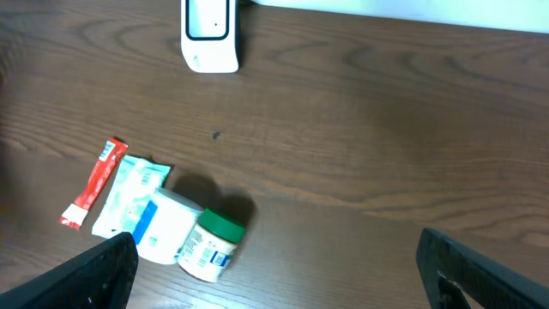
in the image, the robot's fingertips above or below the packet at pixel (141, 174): Below.
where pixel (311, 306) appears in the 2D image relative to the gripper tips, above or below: Below.
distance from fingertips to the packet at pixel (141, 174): 40.6 centimeters.
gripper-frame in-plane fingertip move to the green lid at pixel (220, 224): Left: 7.2 centimeters, then down: 17.2 centimeters.
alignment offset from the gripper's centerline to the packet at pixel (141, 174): Left: 21.0 centimeters, then down: 14.4 centimeters.
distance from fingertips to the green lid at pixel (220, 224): 29.6 centimeters.
